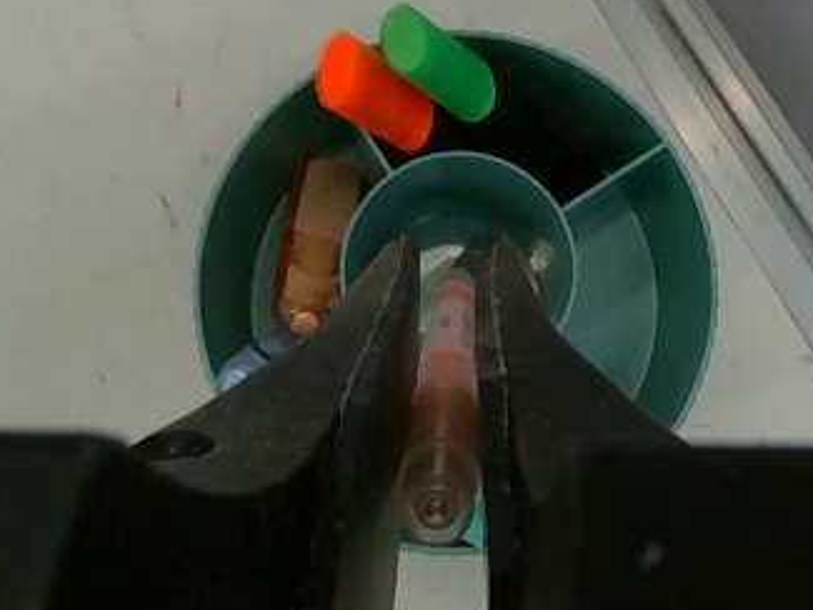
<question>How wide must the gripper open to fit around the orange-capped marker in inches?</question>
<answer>0.7 inches</answer>
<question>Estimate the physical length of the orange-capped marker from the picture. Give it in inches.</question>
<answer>1.5 inches</answer>
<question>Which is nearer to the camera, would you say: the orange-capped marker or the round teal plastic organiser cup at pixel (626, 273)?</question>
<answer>The orange-capped marker</answer>
